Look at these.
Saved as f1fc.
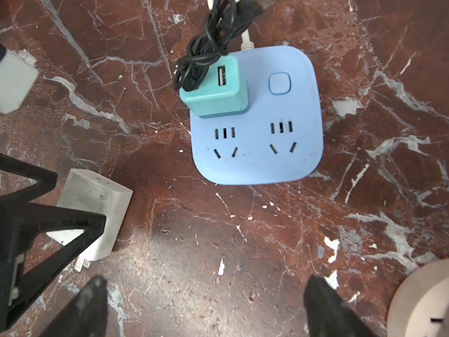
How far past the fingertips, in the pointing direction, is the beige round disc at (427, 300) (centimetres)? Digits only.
4.7
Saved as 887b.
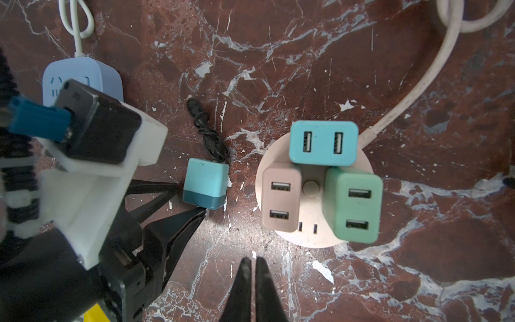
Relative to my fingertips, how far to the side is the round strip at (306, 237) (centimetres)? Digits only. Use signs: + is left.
-4.8
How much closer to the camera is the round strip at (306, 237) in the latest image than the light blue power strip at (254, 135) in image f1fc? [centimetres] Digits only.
4.7
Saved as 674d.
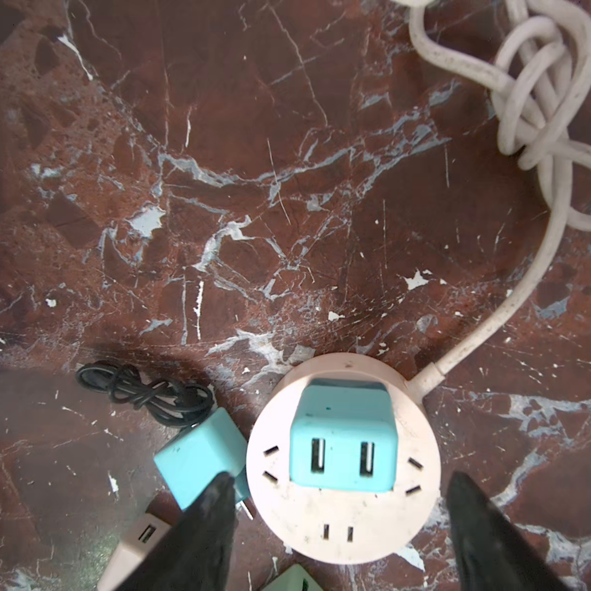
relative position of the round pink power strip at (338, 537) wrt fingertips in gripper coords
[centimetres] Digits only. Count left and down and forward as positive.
+0.1, +9.7, +4.2
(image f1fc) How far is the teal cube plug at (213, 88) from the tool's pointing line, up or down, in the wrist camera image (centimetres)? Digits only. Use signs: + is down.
-3.0
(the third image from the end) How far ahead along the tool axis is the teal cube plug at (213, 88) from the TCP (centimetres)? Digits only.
10.6
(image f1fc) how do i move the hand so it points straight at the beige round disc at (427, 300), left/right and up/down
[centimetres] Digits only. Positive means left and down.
-13.4, +7.4
